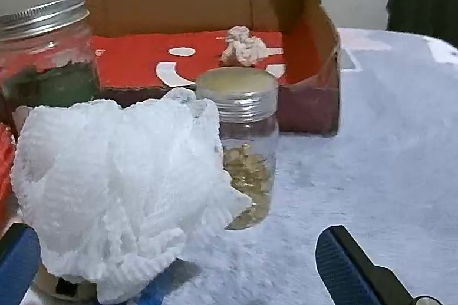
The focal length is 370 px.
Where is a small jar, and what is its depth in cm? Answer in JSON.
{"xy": [242, 93], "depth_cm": 16.1}
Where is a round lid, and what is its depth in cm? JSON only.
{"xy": [62, 8], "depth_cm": 16.2}
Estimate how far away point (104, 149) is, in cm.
11.8
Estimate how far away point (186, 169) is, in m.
0.12
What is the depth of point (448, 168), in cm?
19.9
